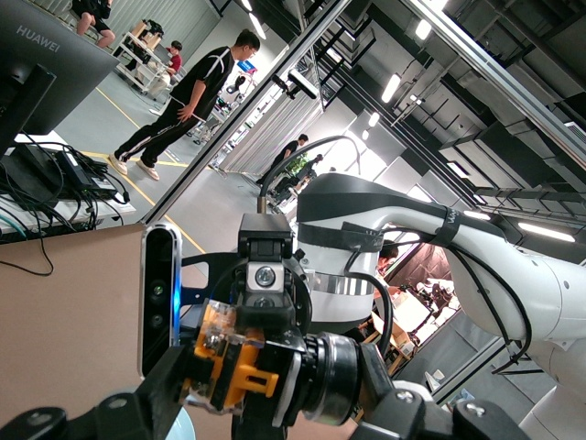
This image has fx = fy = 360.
Query: Distance of pixel [520, 316] from the lens? A rough figure will do.
Result: Roughly 42 cm from the viewpoint.
Query: how far away is the switch located at [224, 368] from the camera in this shot
A rough figure will do.
Result: 12 cm.
Query: Say how far the switch located at [224, 368] is from pixel [296, 382]. A rough figure will do.
Result: Around 3 cm.
Query: I'd like the distance from the camera to pixel [156, 297]. A rough figure will do.
Result: Roughly 19 cm from the viewpoint.
Query: Does pixel [374, 228] appear deeper in the image than pixel [29, 394]? Return a boolean.
Result: False
Query: How far away does pixel [40, 147] sit from the point where this was shot? A rough figure will do.
Result: Depth: 100 cm.
